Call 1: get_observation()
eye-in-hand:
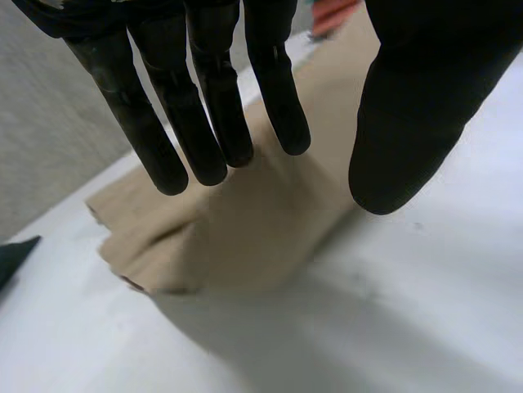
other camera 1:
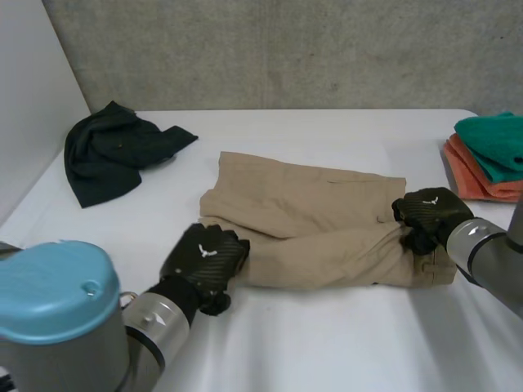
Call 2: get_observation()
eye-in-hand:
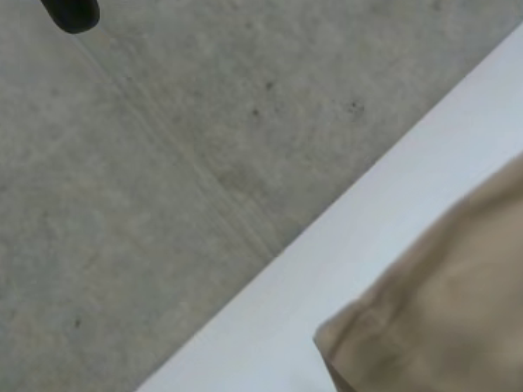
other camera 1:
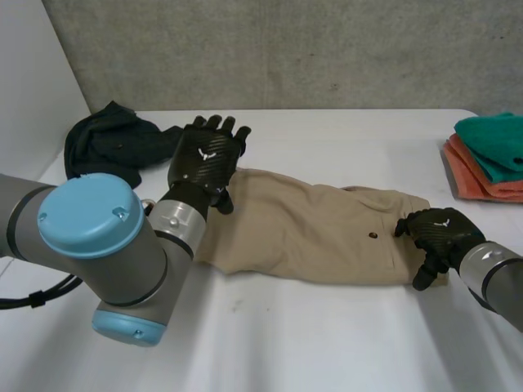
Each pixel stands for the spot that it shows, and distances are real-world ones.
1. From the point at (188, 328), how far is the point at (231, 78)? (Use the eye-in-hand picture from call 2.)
Around 30.2 centimeters.
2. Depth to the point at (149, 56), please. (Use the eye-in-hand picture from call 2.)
It's roughly 64.2 centimeters from the lens.
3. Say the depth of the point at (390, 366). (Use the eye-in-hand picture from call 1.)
15.9 centimeters from the camera.
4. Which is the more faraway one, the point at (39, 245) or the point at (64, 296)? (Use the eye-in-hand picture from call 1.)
The point at (39, 245) is the more distant one.
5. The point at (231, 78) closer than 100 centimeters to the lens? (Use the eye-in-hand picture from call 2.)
yes
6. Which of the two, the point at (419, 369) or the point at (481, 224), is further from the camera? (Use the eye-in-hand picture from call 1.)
The point at (481, 224) sits farther back.
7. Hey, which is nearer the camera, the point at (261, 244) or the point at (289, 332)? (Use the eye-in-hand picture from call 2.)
The point at (289, 332), by the look of it.
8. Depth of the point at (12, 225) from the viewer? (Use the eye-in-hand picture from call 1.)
It's about 62.2 centimeters away.
